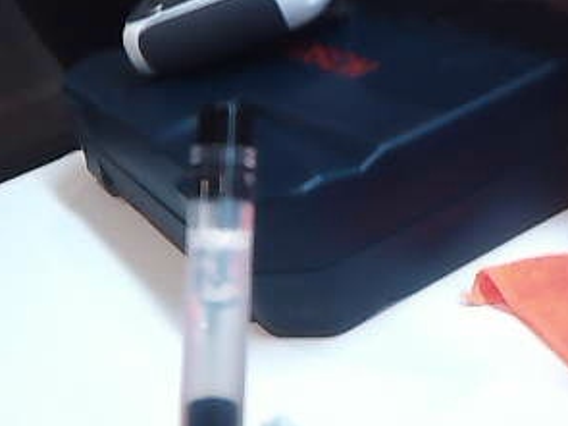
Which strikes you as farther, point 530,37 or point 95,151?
point 95,151

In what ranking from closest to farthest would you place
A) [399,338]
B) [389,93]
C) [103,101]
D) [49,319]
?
[399,338] < [389,93] < [49,319] < [103,101]

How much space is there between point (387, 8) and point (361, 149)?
23.0cm

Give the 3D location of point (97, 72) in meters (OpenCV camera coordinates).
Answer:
(-0.144, -0.108, 0.671)

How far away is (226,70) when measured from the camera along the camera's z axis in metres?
0.60

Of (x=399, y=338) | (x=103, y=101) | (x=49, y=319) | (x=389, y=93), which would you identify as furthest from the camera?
(x=103, y=101)

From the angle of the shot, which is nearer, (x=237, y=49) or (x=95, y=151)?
(x=237, y=49)

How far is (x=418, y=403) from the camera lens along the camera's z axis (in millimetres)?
402

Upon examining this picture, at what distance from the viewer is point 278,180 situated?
43.7 cm

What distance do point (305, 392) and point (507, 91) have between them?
19.1 cm

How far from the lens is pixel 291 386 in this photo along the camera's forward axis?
1.425 feet

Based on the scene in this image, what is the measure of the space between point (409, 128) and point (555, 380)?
0.14 m

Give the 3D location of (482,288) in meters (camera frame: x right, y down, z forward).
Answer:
(0.103, 0.039, 0.455)

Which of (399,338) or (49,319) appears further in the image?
(49,319)

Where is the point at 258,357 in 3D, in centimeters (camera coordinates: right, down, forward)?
(-1.3, 7.6, 46.1)

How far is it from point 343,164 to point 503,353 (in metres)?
0.12

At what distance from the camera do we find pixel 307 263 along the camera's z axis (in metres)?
0.44

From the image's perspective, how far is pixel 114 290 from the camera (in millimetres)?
559

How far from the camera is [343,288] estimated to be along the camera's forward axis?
44.7 centimetres

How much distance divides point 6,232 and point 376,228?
34.8 centimetres

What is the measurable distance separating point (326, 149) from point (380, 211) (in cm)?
4.3

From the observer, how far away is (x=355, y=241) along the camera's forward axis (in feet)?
1.45

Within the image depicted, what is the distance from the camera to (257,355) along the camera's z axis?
1.521 ft
